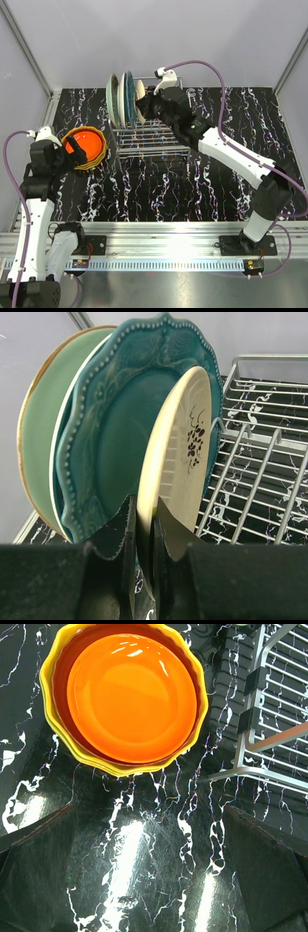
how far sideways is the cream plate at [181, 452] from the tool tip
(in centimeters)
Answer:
right 2.8 cm
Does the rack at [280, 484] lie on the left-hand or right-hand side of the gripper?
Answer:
right
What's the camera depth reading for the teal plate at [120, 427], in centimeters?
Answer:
around 17.2 cm
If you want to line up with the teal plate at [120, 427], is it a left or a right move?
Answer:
left
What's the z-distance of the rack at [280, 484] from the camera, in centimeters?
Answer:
around 42.8 cm
